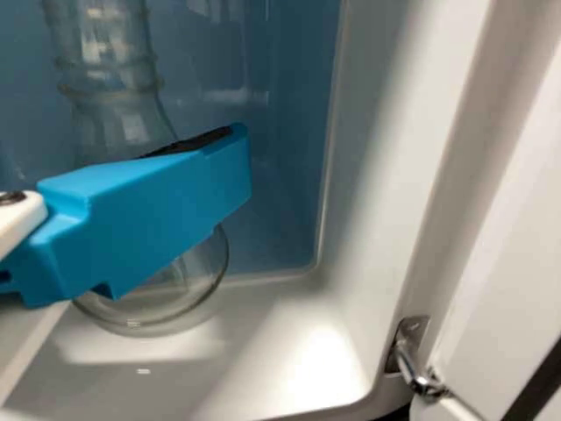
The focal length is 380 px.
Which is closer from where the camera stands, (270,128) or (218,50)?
(218,50)

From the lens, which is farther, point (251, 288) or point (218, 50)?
point (218, 50)

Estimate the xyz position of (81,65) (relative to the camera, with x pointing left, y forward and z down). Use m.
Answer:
(0.070, 0.138, -0.052)

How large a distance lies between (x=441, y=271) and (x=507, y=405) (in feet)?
0.141

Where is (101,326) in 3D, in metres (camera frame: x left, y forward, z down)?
(0.087, 0.190, 0.057)

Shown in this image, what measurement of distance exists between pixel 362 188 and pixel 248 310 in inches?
3.66

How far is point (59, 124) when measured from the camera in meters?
0.269

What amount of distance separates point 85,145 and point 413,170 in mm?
124

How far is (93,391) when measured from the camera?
0.165 metres

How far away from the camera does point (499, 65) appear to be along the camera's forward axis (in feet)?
0.289

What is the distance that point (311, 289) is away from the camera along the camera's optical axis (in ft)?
0.701

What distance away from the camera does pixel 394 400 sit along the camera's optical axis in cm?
17.2

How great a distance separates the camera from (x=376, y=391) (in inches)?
6.45

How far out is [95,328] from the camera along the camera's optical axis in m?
0.190

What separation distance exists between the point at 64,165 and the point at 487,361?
0.946 ft

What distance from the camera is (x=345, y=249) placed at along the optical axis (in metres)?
0.177

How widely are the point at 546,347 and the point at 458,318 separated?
0.026m

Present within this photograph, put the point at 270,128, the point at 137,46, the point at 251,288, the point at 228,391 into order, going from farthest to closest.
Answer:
1. the point at 270,128
2. the point at 251,288
3. the point at 228,391
4. the point at 137,46

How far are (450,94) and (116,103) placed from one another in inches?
4.58

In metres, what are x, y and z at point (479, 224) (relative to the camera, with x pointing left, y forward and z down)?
(-0.056, 0.108, 0.004)

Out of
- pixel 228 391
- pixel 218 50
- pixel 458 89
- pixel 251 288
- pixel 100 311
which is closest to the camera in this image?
pixel 458 89

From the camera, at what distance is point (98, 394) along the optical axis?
0.164 meters

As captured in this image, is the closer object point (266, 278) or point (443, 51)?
point (443, 51)
